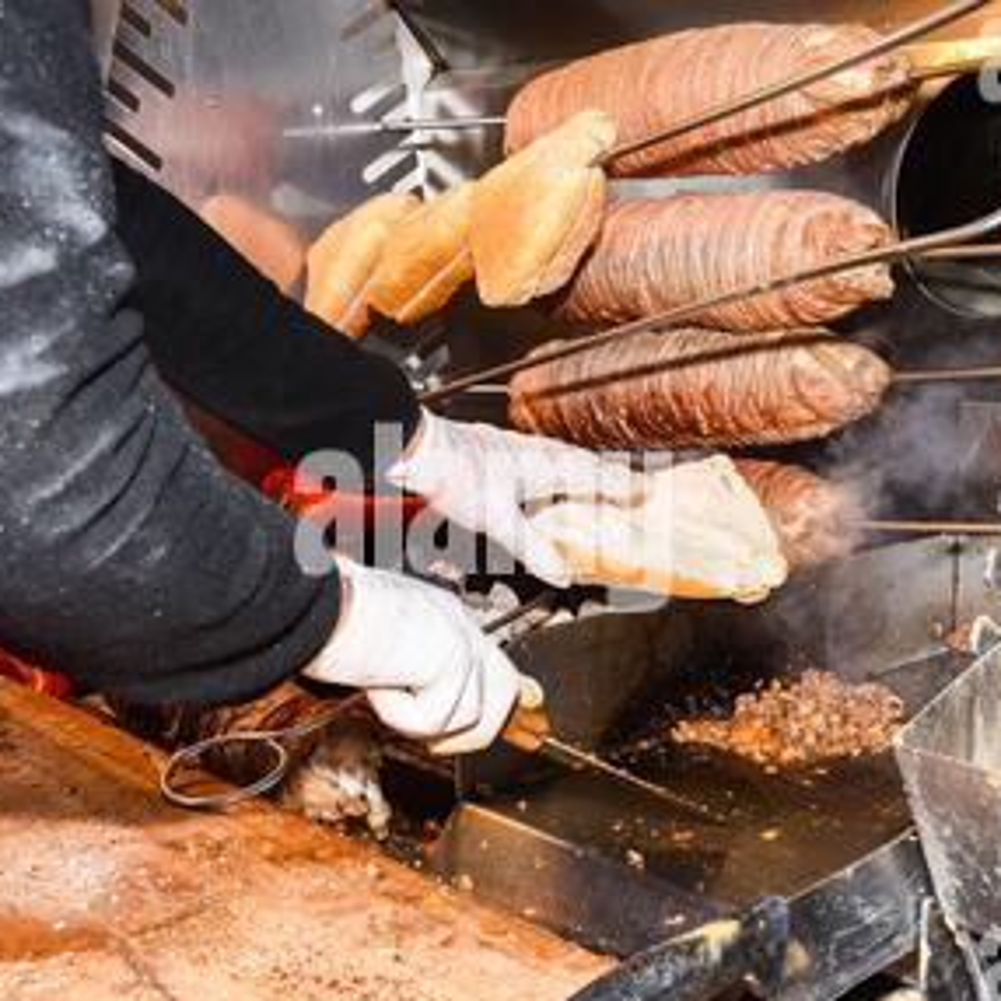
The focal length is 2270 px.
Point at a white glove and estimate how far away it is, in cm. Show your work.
Position in the image: (509, 484)
Endpoints: (397, 463), (635, 498)
Size in pixels = √((635 − 397)² + (498 − 463)²) = 241 px
Physical size ≈ 17.3 cm
Distance from the camera = focal length × physical size ÷ size in pixels = 2270 × 17.3 ÷ 241 = 163.0 cm
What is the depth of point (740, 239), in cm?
155.4
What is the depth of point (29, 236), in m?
1.060
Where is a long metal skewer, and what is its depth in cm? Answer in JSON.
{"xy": [757, 99], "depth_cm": 141.1}
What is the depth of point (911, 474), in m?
1.662
